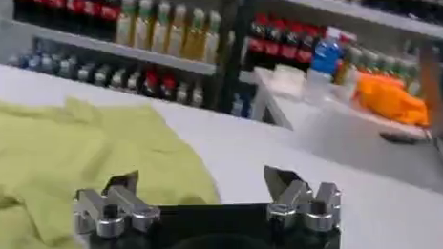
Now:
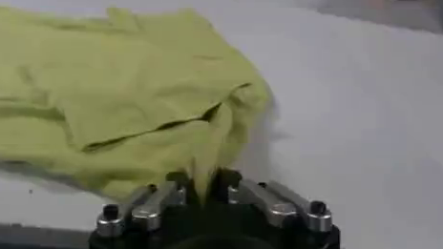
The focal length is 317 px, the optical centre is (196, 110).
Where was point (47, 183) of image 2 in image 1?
out of view
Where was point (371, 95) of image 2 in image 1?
out of view
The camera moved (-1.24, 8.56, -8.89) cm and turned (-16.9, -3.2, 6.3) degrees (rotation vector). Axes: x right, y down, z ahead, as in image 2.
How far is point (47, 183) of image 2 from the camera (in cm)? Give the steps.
In image 1: out of view, so can't triangulate
Depth ≈ 23.6 cm
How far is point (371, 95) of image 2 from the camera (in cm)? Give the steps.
In image 1: out of view, so can't triangulate
Depth ≈ 38.2 cm
